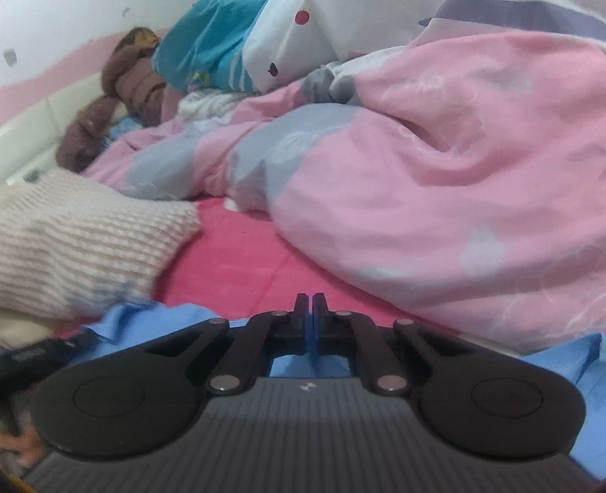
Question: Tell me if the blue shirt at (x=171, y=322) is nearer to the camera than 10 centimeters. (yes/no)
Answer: no

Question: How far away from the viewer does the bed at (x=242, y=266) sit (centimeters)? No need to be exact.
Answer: Estimated at 28 centimeters.

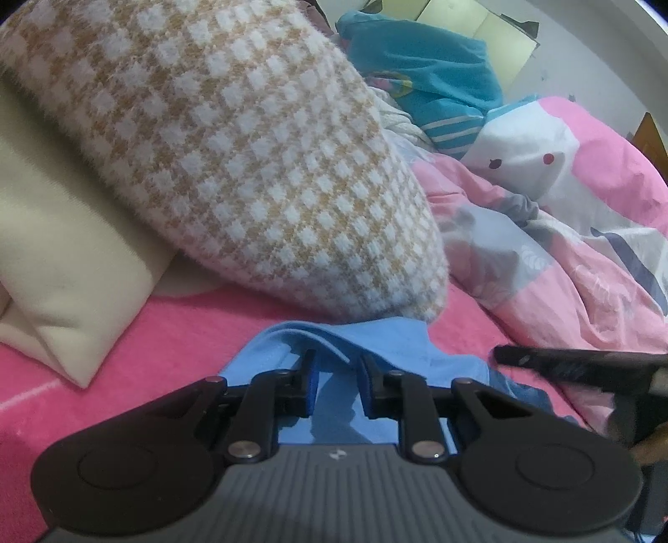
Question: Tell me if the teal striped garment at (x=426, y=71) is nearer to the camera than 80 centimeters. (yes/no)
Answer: yes

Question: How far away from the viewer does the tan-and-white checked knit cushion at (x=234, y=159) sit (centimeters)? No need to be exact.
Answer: Estimated at 11 centimeters.

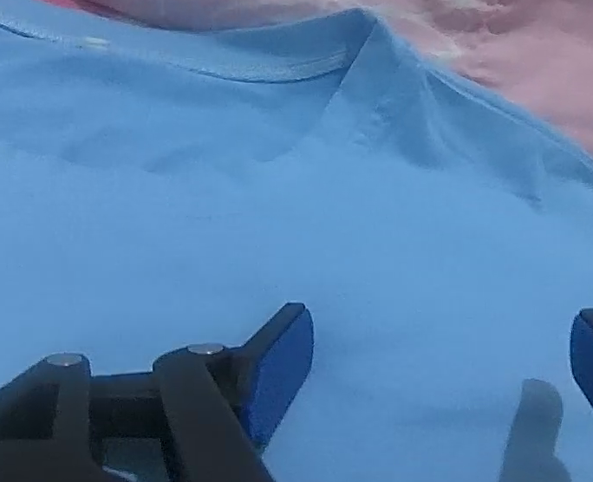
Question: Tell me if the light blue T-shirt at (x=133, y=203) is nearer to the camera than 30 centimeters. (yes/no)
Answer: yes

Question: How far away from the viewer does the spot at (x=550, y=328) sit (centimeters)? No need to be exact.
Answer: Estimated at 18 centimeters.

